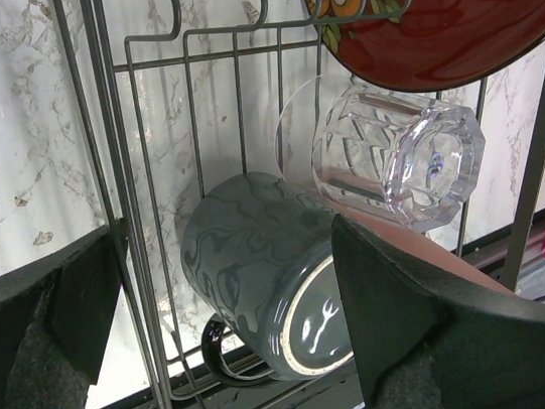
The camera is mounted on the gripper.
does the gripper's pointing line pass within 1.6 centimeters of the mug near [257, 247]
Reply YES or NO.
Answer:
NO
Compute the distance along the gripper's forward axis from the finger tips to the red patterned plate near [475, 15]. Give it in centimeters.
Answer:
Approximately 8.3 centimeters.
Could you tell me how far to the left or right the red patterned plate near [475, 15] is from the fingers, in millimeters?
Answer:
109 millimeters right, approximately.
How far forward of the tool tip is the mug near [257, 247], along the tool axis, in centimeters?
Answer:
Approx. 1.2 centimeters.
